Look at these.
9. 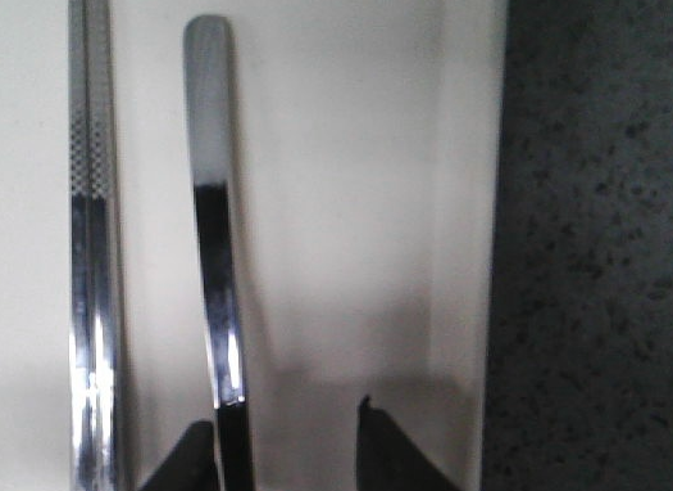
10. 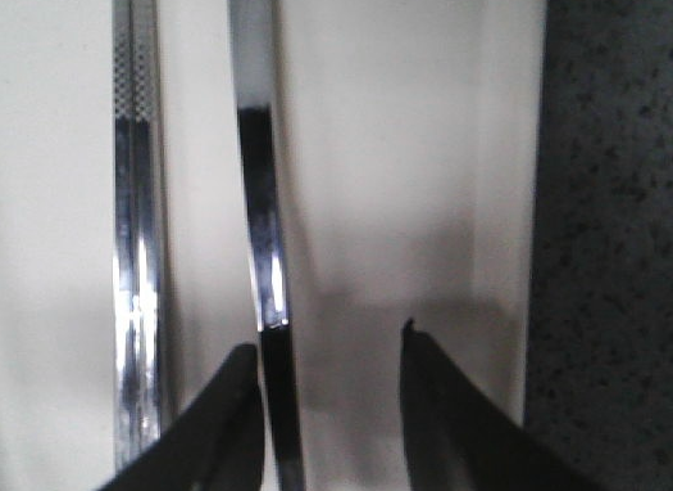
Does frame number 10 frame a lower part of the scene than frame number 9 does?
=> Yes
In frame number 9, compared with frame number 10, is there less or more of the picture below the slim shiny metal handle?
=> Less
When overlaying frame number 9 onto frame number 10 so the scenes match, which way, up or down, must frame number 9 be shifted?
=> Up
